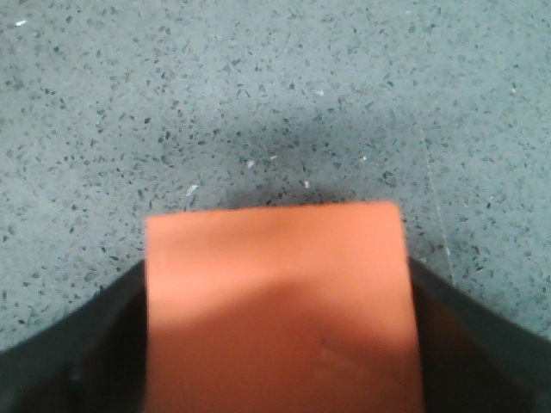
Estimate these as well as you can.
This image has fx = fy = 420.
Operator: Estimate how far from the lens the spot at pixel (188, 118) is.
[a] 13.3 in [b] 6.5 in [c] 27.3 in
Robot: [b]
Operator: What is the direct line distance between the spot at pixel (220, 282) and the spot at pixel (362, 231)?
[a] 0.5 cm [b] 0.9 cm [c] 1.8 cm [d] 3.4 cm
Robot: [d]
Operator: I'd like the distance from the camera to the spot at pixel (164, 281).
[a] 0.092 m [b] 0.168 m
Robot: [a]
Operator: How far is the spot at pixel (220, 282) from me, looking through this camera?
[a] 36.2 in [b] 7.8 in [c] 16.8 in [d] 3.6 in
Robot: [d]
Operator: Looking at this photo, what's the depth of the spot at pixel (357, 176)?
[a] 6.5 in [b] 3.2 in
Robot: [a]
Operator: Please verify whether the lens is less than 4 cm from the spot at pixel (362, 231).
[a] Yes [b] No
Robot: [b]
